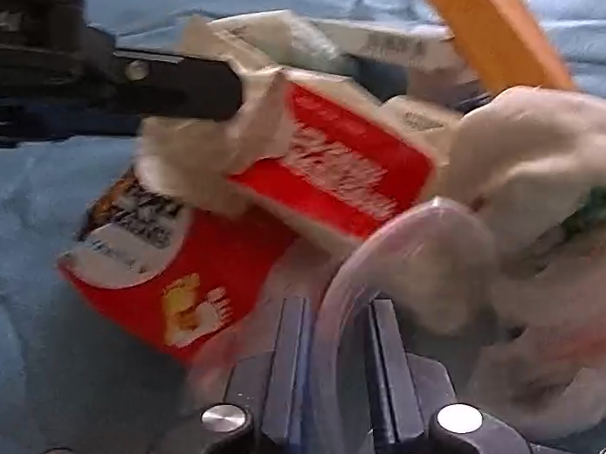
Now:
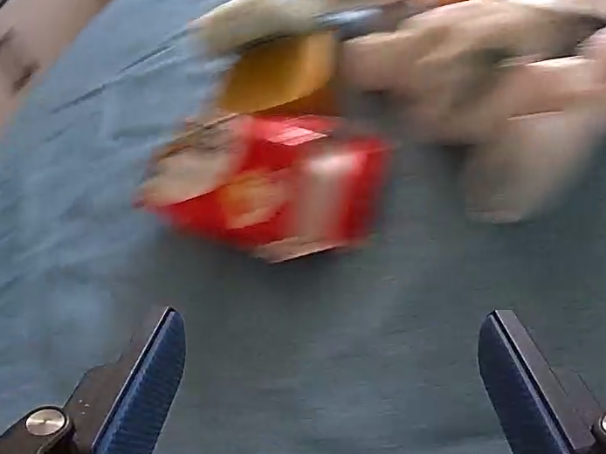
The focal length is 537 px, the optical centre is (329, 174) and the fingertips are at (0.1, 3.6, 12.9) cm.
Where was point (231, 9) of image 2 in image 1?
[238, 24]
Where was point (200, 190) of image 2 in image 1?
[123, 283]
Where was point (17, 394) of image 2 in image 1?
out of view
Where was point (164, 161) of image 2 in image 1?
[93, 229]
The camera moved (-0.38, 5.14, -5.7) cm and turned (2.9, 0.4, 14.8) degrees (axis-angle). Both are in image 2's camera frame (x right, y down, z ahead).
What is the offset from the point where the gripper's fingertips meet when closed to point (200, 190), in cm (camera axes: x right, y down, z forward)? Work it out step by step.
Match in image 1: (123, 283)
Lens distortion: large, but it has little effect on this depth
Corrected for the turn = (123, 283) rotated by (-2.9, -0.4, -14.8) degrees = (155, 362)
Disparity in y = 362 - 190 = 172 px
Pixels from centre = 362 - 174 = 188 px
Depth = (focal length · move down - pixels from centre · move ahead) / disparity = (537 · 5.14 - 188 · (-5.7)) / 172 = (2760.18 - (-1071.6)) / 172 = 3831.78 / 172 = 22.3 cm
Right of the camera = (x - centre x) · depth / focal length = (200 - 329) · 22.3 / 537 = -5.4 cm
Down from the camera = (y - centre y) · depth / focal length = (190 - 174) · 22.3 / 537 = 0.7 cm
From the fingertips = (right, down, depth) - fingertips = (-5.4, 0.7, 22.3) - (0.1, 3.6, 12.9) = (-5.5, -2.9, 9.4) cm
Between the fingers? no
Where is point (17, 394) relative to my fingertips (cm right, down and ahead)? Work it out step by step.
Match in image 1: out of view, so can't triangulate
Depth by eye ≈ 22.1 cm
Right of the camera ≈ -15.8 cm
Down from the camera ≈ 11.1 cm
From the fingertips = (right, down, depth) - fingertips = (-15.8, 11.1, 22.1) - (0.1, 3.6, 12.9) = (-15.9, 7.5, 9.2) cm
Between the fingers? no
